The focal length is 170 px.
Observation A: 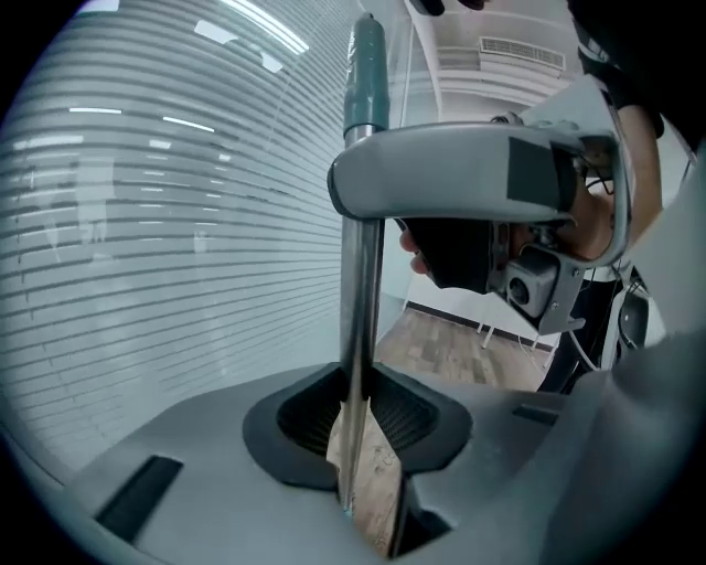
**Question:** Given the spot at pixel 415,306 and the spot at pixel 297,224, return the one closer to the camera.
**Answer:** spot at pixel 297,224

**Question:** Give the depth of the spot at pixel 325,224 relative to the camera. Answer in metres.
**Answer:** 0.4

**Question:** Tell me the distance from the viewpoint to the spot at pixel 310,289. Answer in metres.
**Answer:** 0.4

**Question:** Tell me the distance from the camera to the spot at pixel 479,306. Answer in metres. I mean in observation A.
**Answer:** 1.6

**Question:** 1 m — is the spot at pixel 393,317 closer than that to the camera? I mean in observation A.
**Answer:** no

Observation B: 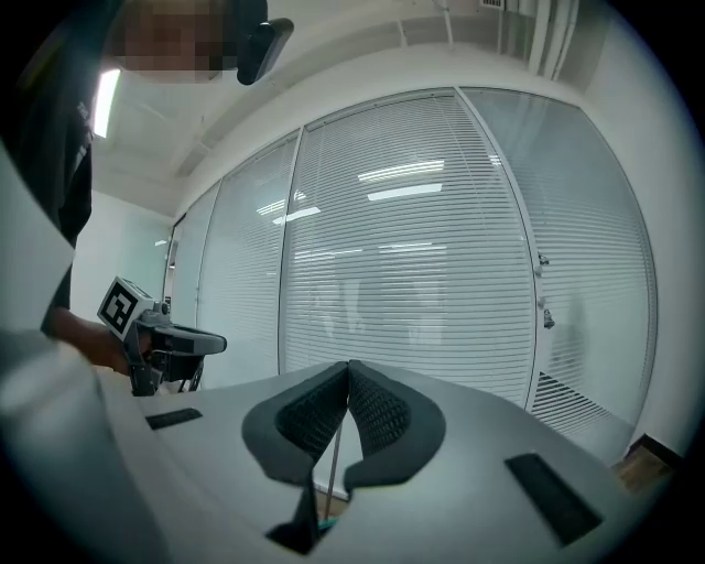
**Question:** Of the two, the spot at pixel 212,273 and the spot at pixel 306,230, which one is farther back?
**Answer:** spot at pixel 212,273

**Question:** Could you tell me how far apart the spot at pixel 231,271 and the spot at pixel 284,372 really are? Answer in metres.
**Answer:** 0.8

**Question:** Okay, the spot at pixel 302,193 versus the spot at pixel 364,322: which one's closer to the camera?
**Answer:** spot at pixel 364,322

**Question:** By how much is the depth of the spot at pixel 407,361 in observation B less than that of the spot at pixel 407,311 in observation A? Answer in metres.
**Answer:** 1.3

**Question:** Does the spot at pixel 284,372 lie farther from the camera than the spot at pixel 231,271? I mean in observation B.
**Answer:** no

